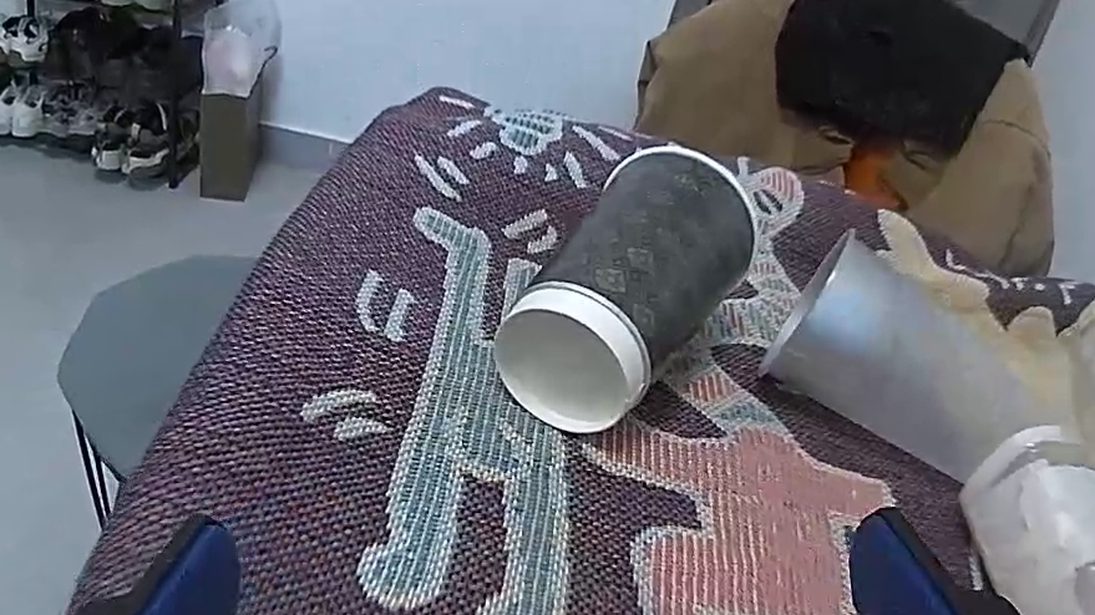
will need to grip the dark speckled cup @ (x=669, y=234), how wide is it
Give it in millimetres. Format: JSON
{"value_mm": 66}

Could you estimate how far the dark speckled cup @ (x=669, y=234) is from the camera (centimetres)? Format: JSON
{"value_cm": 33.0}

